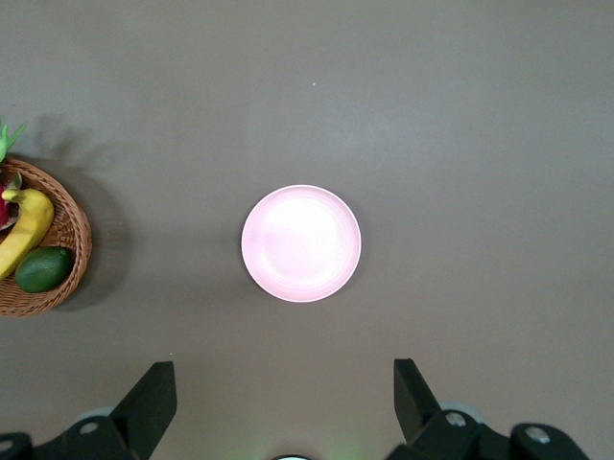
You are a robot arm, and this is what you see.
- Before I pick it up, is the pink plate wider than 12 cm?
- yes
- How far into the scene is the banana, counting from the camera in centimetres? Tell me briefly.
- 55.5 cm, roughly.
